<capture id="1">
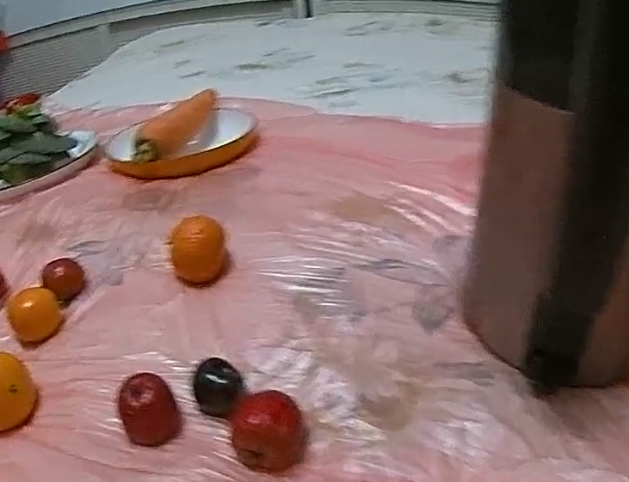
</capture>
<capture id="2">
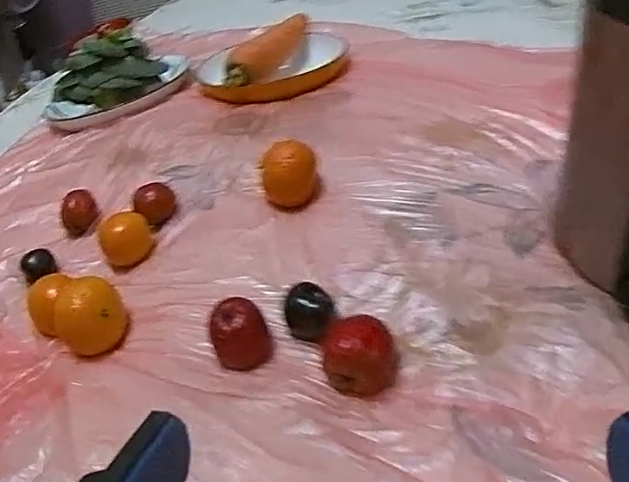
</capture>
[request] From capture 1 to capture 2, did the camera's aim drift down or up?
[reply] down
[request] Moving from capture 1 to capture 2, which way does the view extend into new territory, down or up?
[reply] down
